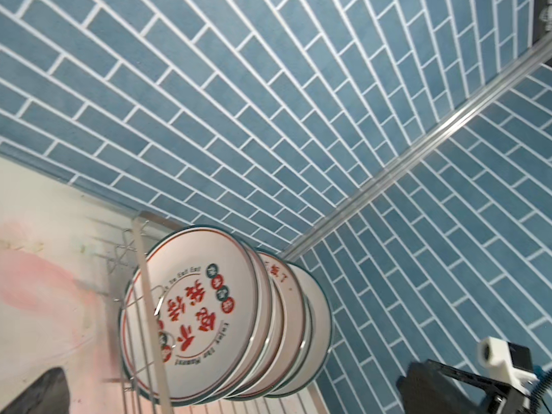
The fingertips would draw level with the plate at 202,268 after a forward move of 30.3 cm.
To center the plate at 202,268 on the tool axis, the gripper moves 3.9 cm to the left and 21.7 cm down.
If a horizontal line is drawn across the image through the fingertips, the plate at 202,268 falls above it.
